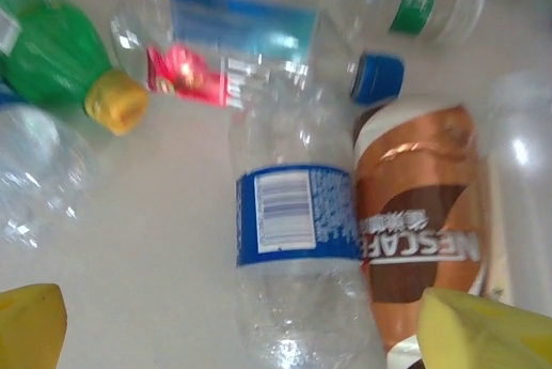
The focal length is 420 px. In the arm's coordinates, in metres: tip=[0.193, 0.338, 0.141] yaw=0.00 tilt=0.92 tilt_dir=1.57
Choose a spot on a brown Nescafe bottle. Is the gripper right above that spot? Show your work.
Brown Nescafe bottle: at (418, 188)
Where the gripper would land: (238, 333)
Gap right in the picture ≈ 0.075 m
Gap up in the picture ≈ 0.056 m
Picture right, in the arm's axes = (cos(yaw), sin(yaw)) = (cos(0.00), sin(0.00)) = (1.000, 0.000)
Picture up, in the arm's axes = (-sin(yaw), cos(yaw)) = (0.000, 1.000)
Move = gap right · picture right + gap up · picture up = 0.075 · (1.000, 0.000) + 0.056 · (0.000, 1.000) = (0.075, 0.056) m
Goal = tip + move = (0.193, 0.338) + (0.075, 0.056) = (0.268, 0.394) m
Distance to move = √(0.075² + 0.056²) = 0.094 m
Lined up (within 0.02 m)? 0.094 ≥ 0.02, so no
